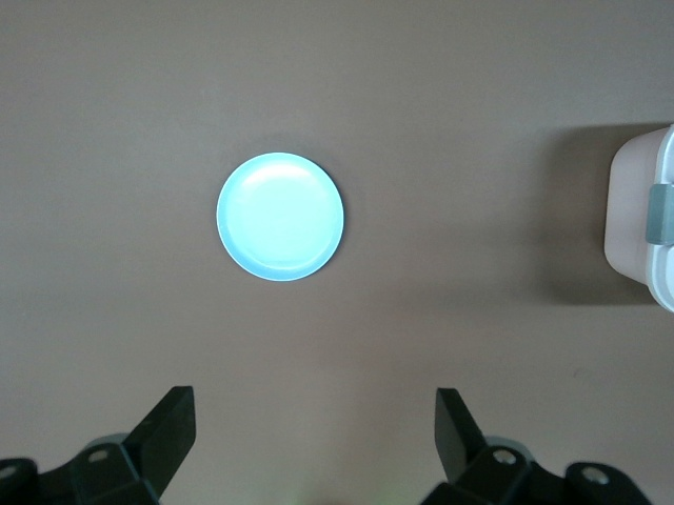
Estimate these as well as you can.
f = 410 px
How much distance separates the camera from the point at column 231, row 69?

57.0 centimeters.

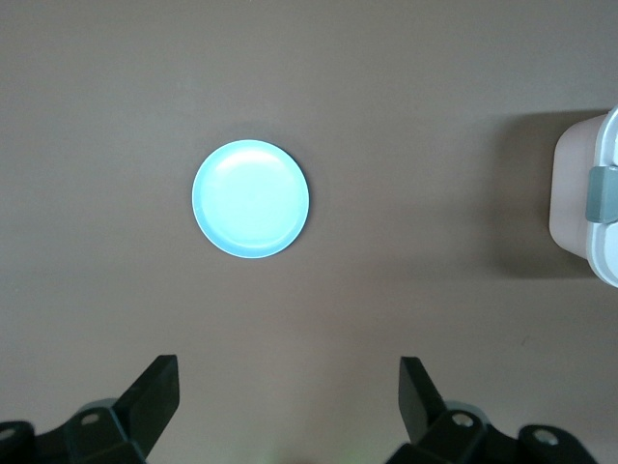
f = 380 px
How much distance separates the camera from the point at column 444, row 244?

59.9 centimeters.

